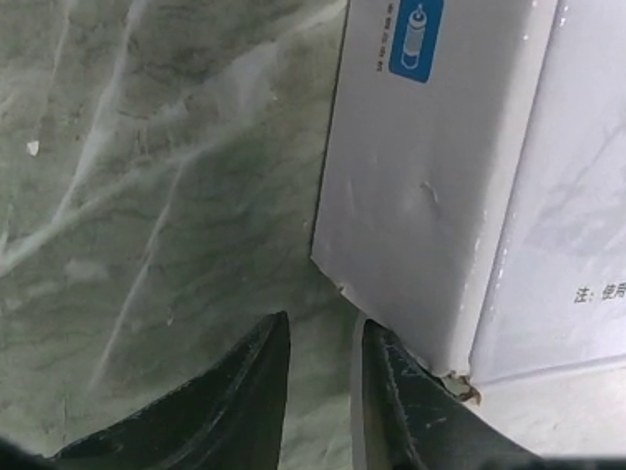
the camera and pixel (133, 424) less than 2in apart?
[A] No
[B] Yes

[A] No

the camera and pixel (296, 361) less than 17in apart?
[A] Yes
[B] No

[A] Yes

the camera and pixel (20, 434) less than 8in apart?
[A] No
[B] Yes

[B] Yes

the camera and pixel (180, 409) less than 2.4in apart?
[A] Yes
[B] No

[B] No

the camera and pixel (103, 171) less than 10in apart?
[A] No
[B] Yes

[B] Yes

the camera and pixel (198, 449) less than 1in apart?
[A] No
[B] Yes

[A] No

